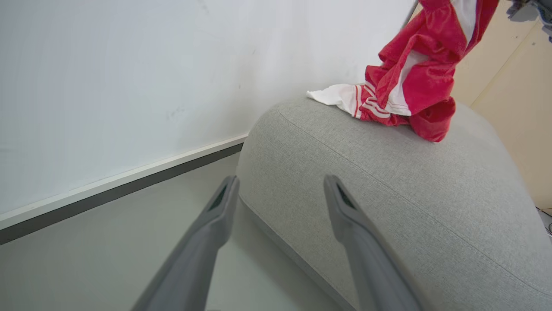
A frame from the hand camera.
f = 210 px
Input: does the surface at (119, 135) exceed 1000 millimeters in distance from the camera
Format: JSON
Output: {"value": false}
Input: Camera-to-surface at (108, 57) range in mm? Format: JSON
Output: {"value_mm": 345}
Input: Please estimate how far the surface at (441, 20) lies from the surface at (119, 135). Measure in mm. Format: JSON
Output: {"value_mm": 602}
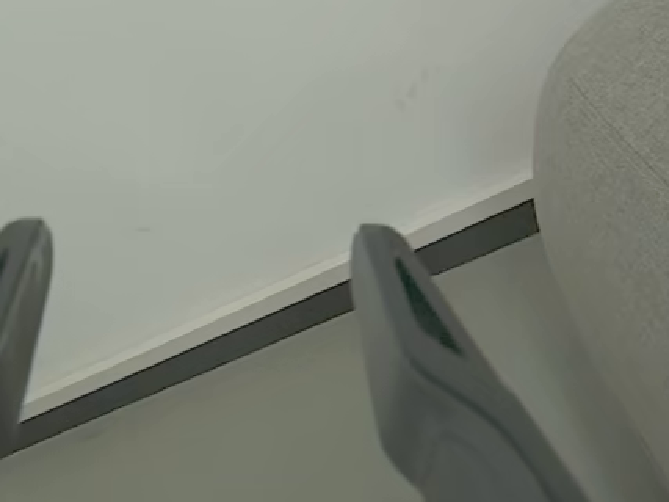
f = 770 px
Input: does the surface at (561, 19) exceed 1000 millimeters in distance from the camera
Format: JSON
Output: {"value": false}
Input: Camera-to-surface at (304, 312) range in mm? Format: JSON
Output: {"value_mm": 828}
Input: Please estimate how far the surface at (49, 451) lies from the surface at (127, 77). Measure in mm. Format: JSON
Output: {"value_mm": 488}
